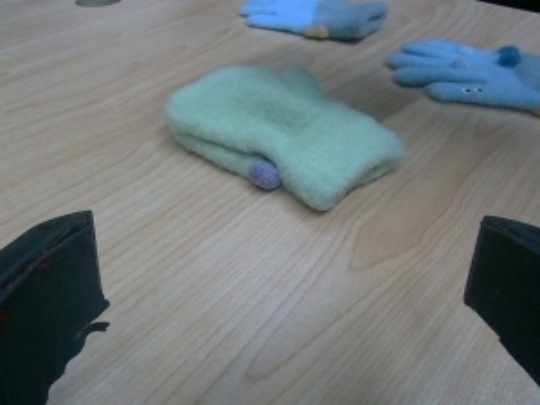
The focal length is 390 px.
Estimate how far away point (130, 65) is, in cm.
29.1
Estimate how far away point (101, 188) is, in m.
0.19
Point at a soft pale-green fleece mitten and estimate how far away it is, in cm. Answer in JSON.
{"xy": [252, 117], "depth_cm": 19.5}
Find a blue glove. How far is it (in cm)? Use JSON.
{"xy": [341, 20], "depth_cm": 31.3}
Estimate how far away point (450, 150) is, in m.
0.21
